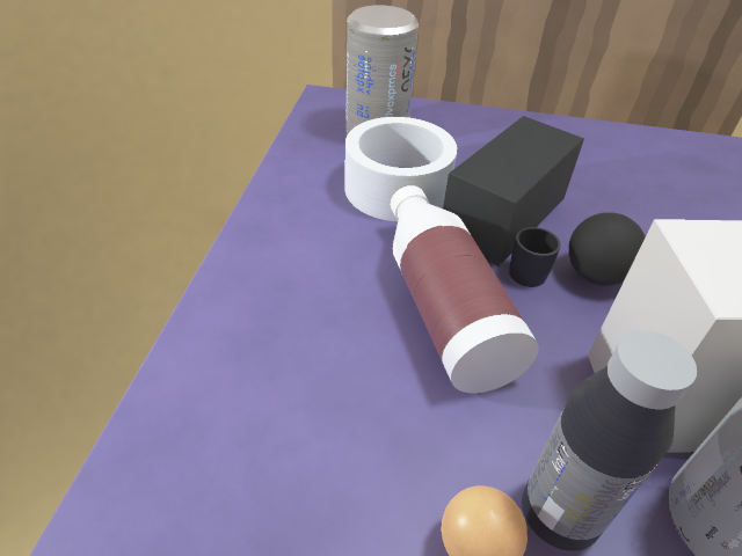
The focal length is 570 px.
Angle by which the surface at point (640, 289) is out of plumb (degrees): 0 deg
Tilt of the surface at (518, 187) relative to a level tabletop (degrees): 0 deg
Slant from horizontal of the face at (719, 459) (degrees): 90 deg
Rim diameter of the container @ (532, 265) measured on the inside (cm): 3 centimetres
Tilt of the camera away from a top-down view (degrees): 46 deg
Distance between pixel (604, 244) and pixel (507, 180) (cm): 9 centimetres
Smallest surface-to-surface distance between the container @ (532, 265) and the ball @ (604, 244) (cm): 1 centimetre
